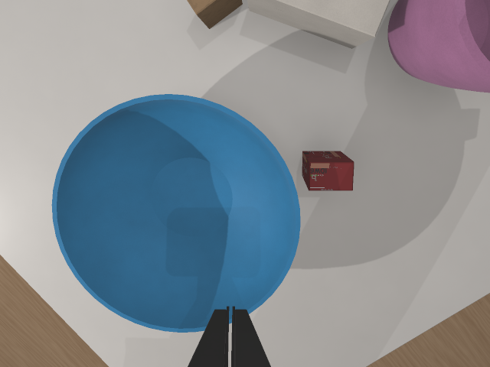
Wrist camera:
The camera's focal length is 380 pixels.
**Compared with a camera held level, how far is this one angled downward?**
~76°

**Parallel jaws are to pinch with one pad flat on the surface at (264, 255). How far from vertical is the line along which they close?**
~53°

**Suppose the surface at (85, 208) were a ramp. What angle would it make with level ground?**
~59°

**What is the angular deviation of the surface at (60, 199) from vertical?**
~8°

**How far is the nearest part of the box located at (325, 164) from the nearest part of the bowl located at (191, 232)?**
~1 centimeter

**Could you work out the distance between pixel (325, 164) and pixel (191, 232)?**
~14 centimeters

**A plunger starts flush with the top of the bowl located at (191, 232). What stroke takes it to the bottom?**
~6 centimeters

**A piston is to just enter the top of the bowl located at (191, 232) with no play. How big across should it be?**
~17 centimeters

